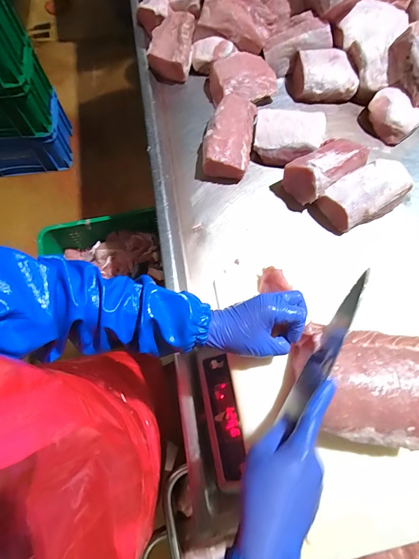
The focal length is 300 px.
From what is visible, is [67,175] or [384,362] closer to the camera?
[384,362]

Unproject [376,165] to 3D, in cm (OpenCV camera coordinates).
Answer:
(35.4, -24.0, 62.9)

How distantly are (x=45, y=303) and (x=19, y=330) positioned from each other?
0.04m

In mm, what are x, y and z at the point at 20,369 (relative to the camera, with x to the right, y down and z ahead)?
(-133, 63, 209)

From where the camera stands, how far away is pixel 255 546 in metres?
0.26

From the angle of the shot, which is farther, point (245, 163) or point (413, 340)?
point (245, 163)

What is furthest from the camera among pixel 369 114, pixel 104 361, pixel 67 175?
pixel 67 175

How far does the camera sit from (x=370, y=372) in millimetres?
364

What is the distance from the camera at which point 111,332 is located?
14.78 inches

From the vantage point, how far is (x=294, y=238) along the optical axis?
0.65 meters

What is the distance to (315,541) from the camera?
0.35 metres

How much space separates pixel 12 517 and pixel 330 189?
2.182 feet

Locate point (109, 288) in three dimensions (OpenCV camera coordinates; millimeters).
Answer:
(-123, 12, 366)

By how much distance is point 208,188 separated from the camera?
678mm

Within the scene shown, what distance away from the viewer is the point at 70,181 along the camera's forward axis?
1639 mm

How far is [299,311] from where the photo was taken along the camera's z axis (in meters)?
0.37

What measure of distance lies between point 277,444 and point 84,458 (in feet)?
0.63

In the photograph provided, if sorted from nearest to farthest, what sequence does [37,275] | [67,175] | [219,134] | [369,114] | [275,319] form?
[37,275] → [275,319] → [219,134] → [369,114] → [67,175]

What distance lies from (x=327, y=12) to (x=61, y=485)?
990mm

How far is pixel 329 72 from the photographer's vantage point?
2.379 ft

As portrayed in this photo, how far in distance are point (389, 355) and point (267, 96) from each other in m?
0.67

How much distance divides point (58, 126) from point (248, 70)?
3.886 ft
